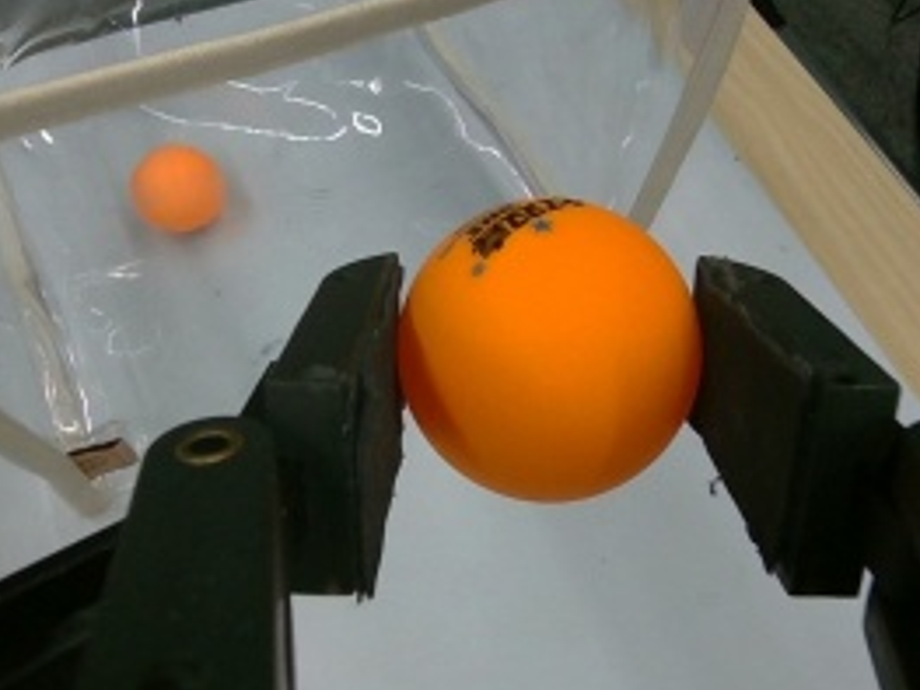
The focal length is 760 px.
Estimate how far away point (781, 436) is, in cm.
7.4
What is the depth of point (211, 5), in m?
0.409
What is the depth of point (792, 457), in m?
0.072
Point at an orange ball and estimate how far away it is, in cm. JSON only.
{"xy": [550, 337], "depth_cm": 7.9}
